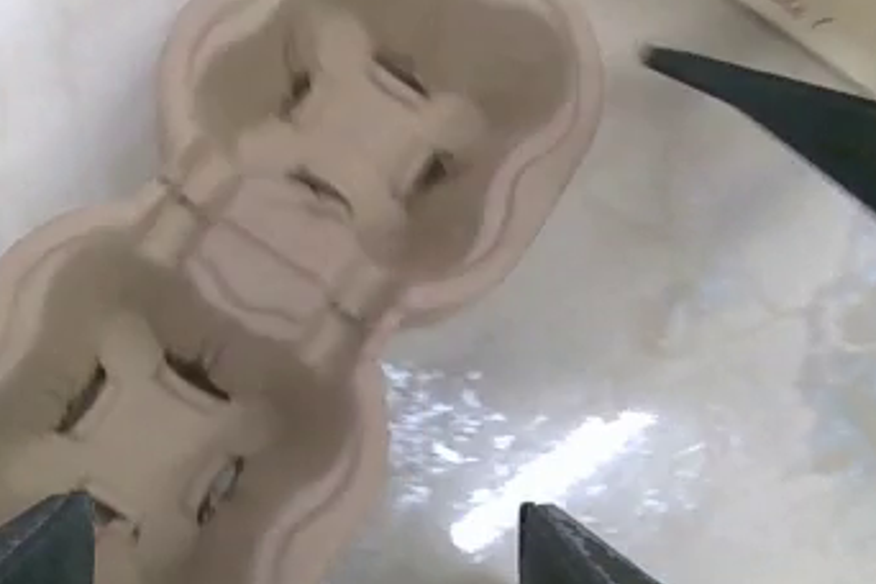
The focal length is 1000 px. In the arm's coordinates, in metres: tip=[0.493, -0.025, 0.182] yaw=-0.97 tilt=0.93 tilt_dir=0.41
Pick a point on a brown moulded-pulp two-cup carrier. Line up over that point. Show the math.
Brown moulded-pulp two-cup carrier: at (382, 80)
Where the gripper would land: (201, 477)
Offset right in the image ≈ 0.051 m
Offset up in the image ≈ 0.114 m
Image right, in the arm's axes = (cos(yaw), sin(yaw)) = (cos(-0.97), sin(-0.97)) = (0.565, -0.825)
Image up, in the arm's axes = (-sin(yaw), cos(yaw)) = (0.825, 0.565)
Move = offset right · image right + offset up · image up = 0.051 · (0.565, -0.825) + 0.114 · (0.825, 0.565) = (0.123, 0.022) m
Goal = tip + move = (0.493, -0.025) + (0.123, 0.022) = (0.616, -0.003) m
Distance to move = √(0.123² + 0.022²) = 0.125 m
Lined up already (within 0.02 m)? 0.125 ≥ 0.02, so no
